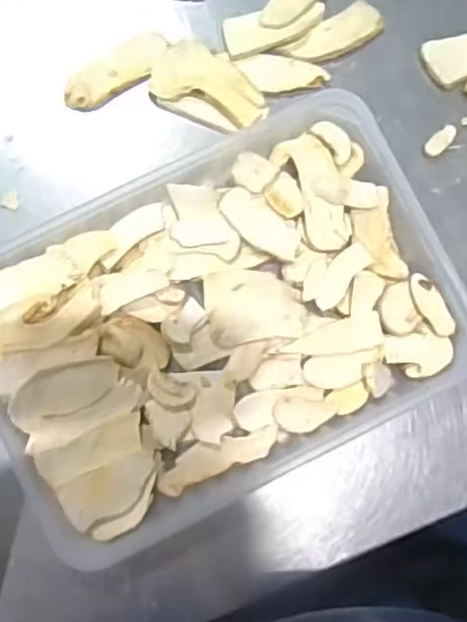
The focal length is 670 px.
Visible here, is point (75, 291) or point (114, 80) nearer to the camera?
point (75, 291)

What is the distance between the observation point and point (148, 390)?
33.0 centimetres

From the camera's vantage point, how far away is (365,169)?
1.177 ft

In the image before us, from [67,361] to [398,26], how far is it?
10.08 inches

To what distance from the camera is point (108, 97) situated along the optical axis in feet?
1.19

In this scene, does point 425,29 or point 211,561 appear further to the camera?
point 425,29

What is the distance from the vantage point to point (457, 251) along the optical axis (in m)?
0.38

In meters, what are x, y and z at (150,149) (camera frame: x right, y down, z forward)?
(-0.045, -0.085, 0.360)

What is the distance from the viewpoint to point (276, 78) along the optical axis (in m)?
0.37

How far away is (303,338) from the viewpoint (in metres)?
0.34

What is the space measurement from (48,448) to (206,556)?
0.336ft

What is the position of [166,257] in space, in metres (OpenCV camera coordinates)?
(-0.034, -0.027, 0.339)

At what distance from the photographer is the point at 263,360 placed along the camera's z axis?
34.1 centimetres

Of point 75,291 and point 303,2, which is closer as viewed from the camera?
point 75,291

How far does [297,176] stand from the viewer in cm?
35.6

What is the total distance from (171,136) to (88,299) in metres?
0.10

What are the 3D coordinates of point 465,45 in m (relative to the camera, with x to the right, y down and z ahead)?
(0.124, -0.143, 0.387)

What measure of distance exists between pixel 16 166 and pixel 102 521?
0.19 meters

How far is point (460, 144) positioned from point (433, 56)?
5.0 cm

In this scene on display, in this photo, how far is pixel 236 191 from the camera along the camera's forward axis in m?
0.35

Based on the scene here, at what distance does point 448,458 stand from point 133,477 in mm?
168
